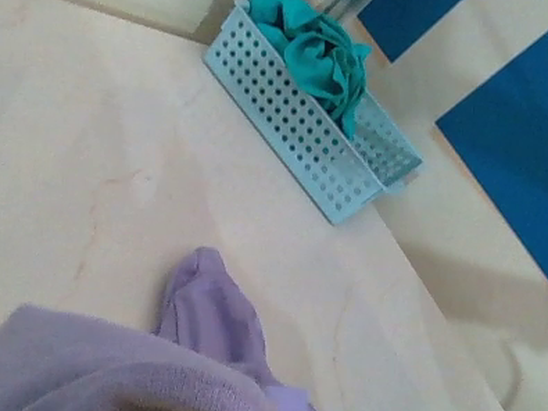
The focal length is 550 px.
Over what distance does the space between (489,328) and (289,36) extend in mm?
475

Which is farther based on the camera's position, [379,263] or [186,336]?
[379,263]

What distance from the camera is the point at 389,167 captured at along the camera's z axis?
81.3cm

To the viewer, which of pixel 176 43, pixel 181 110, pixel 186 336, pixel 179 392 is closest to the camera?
pixel 179 392

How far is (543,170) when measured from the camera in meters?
0.719

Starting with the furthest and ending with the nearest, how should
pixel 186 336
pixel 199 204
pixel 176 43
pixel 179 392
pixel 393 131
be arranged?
pixel 393 131 > pixel 176 43 > pixel 199 204 > pixel 186 336 > pixel 179 392

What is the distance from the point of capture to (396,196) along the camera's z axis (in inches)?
32.50

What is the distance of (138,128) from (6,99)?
0.124 metres

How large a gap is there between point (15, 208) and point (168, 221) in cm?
13.2

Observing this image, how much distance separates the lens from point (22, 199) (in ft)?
1.208

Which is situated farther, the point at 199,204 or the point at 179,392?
the point at 199,204

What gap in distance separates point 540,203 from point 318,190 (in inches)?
11.85

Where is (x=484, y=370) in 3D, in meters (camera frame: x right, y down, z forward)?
(0.297, 0.232, 0.761)

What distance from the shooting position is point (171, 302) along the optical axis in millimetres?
390

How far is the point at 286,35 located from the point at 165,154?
246 mm

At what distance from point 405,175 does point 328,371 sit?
14.59 inches

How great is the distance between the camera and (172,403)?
7.7 cm

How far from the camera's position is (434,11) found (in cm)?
79.3

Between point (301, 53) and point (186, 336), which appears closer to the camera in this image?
point (186, 336)

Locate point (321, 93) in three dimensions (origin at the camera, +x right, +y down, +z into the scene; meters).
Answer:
(0.053, -0.127, 0.636)

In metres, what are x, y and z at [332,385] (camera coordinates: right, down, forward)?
(0.052, 0.160, 0.478)

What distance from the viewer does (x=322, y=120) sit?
63.1 cm

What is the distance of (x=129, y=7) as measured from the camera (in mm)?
636
